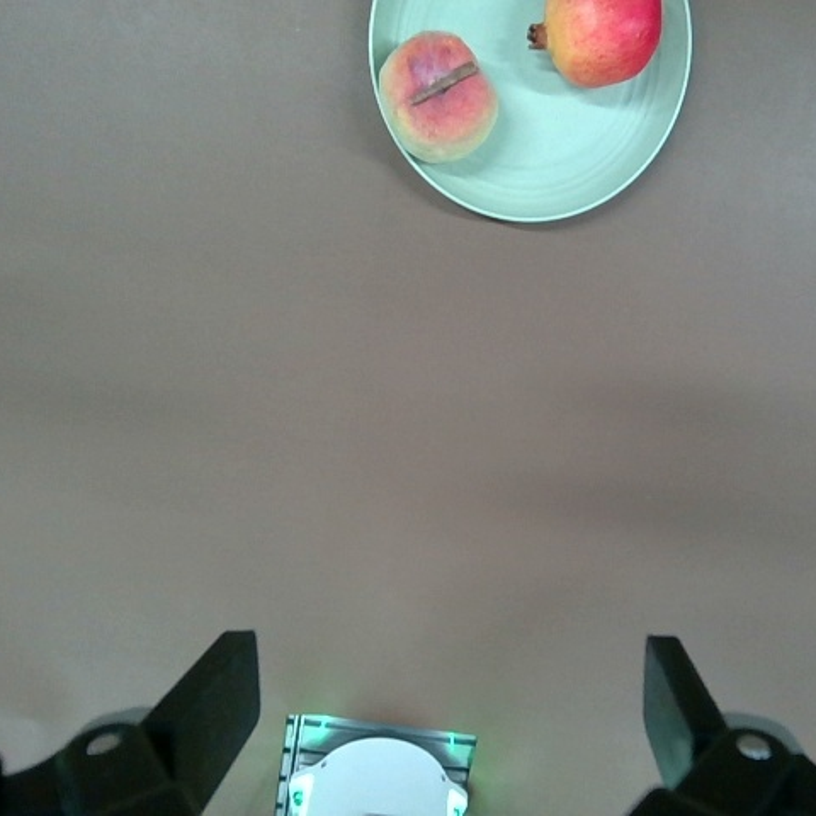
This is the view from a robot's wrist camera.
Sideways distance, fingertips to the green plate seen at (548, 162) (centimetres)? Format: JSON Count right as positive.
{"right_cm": 5.0}
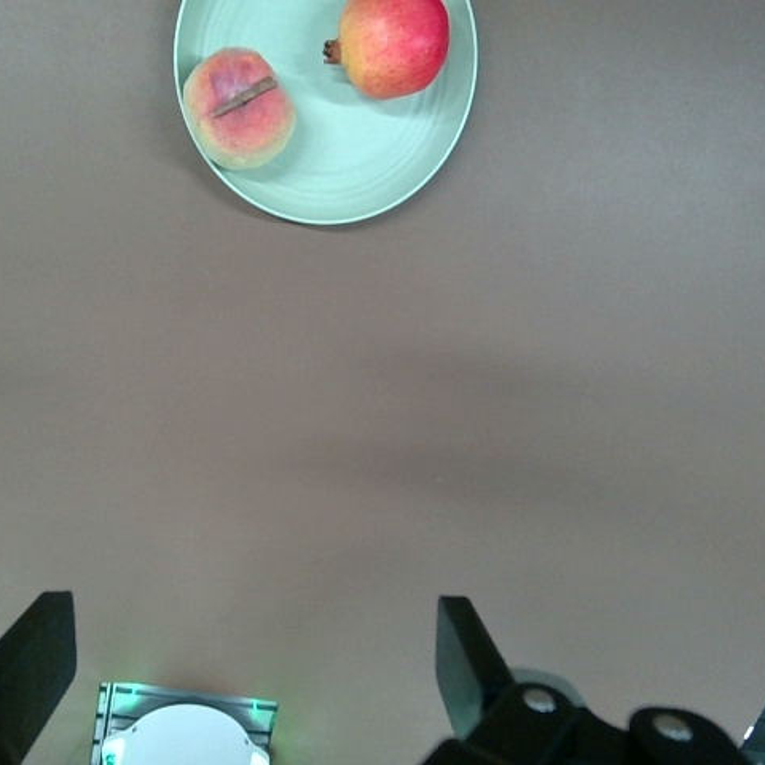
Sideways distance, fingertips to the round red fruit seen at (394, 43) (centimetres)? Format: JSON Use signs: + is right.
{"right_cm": 7.5}
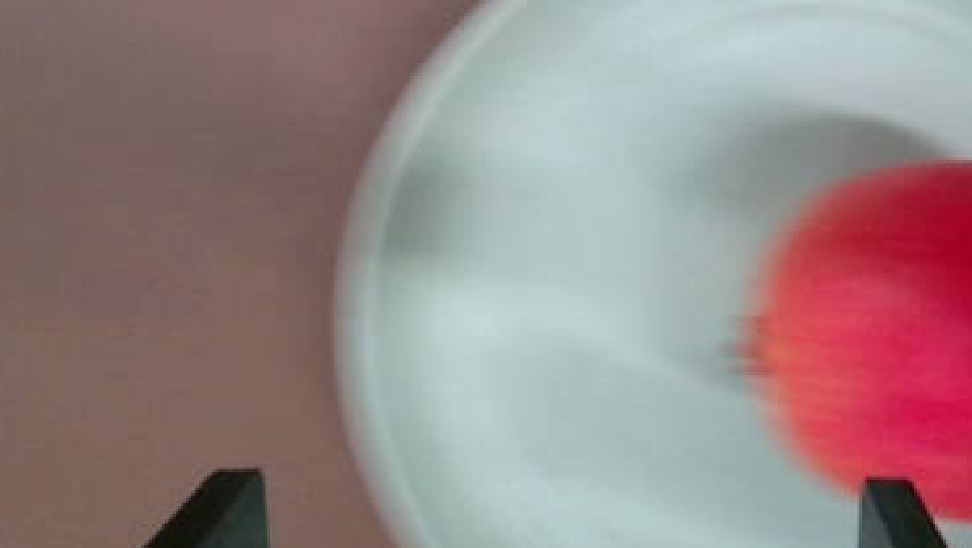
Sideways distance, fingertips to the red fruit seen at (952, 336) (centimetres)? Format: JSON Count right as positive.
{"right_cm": 7.2}
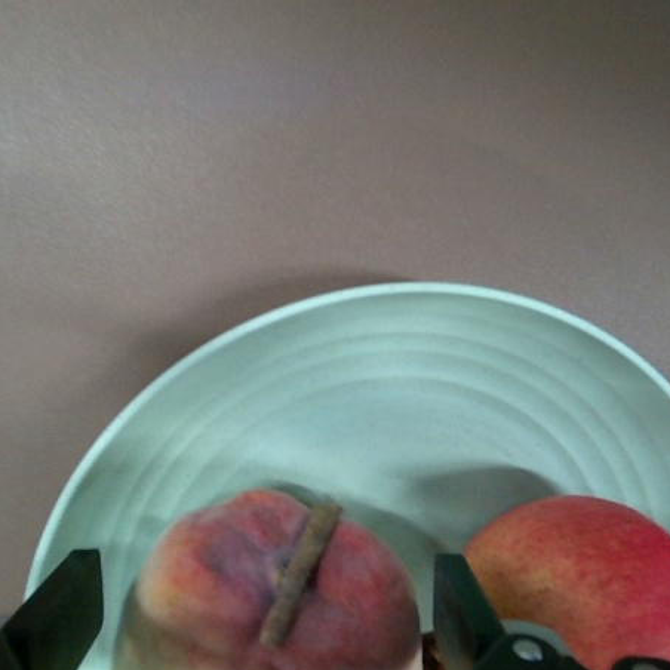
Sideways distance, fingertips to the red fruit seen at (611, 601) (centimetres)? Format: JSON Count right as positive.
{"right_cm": 8.1}
